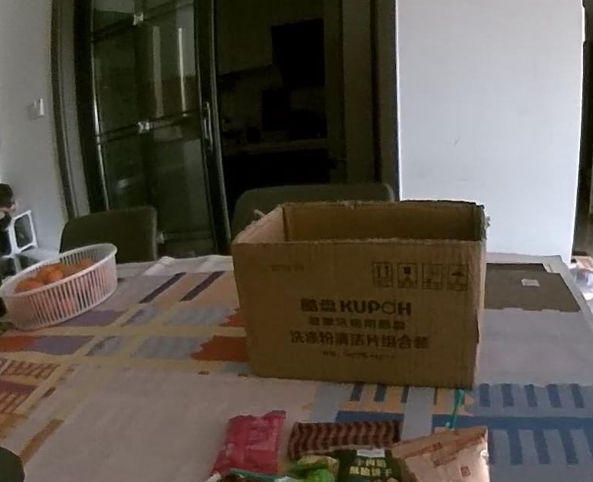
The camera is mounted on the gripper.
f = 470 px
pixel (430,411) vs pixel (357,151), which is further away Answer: pixel (357,151)
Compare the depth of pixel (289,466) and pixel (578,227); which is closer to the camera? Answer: pixel (289,466)
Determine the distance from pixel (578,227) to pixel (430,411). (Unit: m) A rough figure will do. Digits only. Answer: 3.9
